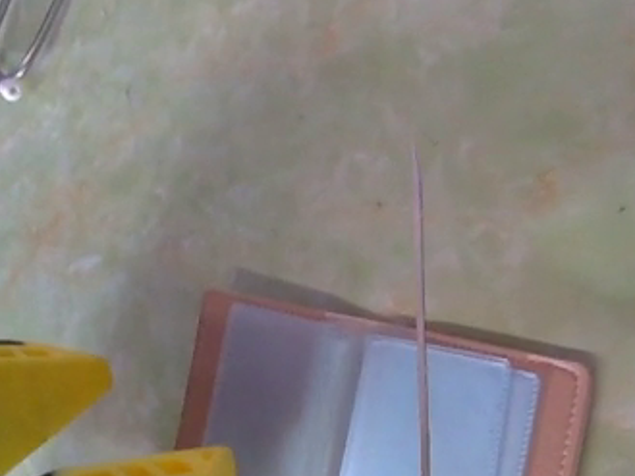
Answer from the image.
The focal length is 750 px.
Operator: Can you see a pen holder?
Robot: No
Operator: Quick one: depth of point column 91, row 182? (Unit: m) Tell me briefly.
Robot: Depth: 0.408 m.
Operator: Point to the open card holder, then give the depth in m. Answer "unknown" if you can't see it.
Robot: column 276, row 438, 0.288 m
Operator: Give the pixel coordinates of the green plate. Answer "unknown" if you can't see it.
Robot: unknown
